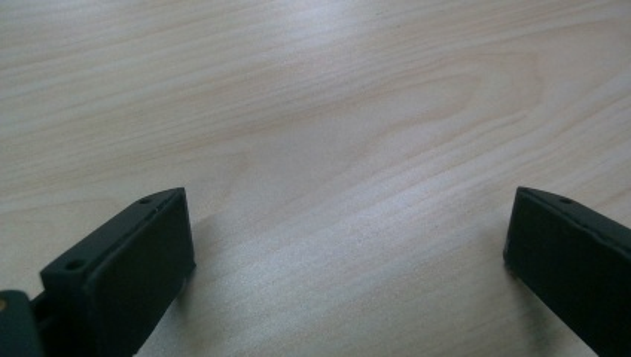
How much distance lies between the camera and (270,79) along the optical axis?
12.8 centimetres

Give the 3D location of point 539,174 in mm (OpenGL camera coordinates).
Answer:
(79, 1, -114)

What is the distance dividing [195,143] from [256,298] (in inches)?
2.28

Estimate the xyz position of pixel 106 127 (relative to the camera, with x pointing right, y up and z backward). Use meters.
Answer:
(-0.076, 0.019, -0.117)

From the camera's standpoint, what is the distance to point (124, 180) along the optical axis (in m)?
0.109

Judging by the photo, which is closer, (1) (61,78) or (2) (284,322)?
(2) (284,322)

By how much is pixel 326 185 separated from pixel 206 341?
5.8cm

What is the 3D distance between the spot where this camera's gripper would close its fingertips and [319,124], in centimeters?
3.0

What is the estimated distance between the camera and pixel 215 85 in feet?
0.413

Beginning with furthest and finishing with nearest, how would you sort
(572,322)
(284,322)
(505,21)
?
(505,21)
(284,322)
(572,322)

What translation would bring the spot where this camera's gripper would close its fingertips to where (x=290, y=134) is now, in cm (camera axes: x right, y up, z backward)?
(-1.9, 2.3, -0.4)

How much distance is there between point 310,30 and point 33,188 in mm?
119

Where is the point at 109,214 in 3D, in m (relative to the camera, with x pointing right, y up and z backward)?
(-0.066, -0.012, -0.103)

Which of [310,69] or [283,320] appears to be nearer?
[283,320]

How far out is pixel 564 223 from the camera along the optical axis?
0.068 m

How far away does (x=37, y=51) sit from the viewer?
131 mm

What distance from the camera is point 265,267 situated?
0.098m

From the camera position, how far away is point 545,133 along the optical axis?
12.1 cm

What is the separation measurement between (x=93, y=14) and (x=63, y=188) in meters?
0.083

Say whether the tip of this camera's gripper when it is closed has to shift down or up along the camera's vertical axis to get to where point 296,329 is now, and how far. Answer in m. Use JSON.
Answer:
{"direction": "down", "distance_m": 0.035}

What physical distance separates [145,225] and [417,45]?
0.126m

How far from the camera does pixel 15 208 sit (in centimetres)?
10.4

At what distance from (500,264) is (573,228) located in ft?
0.125

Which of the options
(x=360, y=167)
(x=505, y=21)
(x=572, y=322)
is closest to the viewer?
(x=572, y=322)

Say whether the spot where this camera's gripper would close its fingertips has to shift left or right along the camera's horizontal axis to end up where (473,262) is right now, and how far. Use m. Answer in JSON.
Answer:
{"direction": "right", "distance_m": 0.040}

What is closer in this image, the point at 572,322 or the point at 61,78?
the point at 572,322

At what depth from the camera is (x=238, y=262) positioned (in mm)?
98
